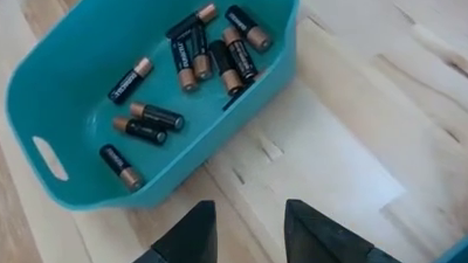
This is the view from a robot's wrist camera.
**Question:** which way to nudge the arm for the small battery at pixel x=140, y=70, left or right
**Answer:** left

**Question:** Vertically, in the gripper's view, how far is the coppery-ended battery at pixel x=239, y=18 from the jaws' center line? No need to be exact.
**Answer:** up 53 millimetres

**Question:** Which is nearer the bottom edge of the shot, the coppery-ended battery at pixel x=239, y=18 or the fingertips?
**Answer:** the fingertips

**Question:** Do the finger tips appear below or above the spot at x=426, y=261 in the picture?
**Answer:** above

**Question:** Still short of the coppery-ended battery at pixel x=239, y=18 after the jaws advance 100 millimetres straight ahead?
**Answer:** yes

